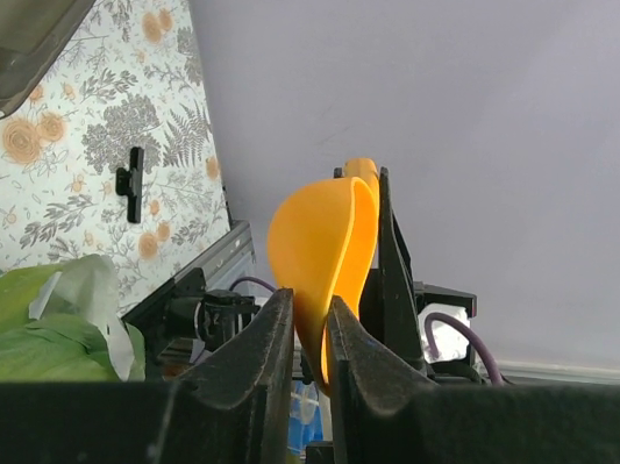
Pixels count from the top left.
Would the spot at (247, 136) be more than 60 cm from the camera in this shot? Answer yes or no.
Yes
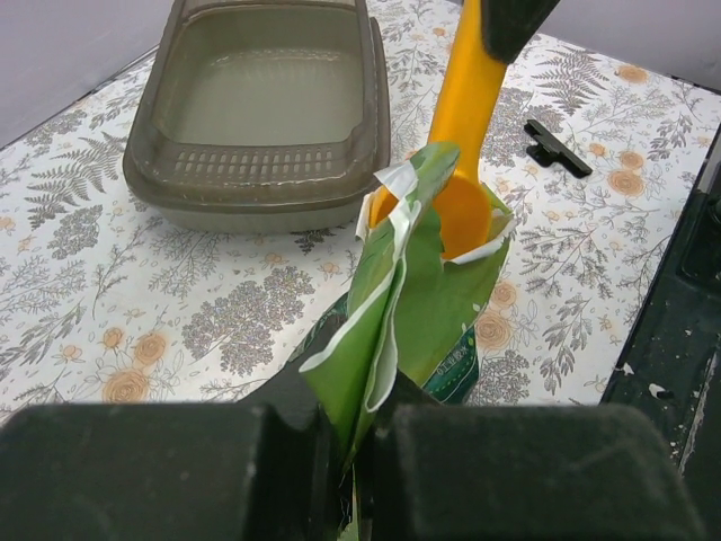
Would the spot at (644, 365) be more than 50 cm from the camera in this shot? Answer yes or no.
No
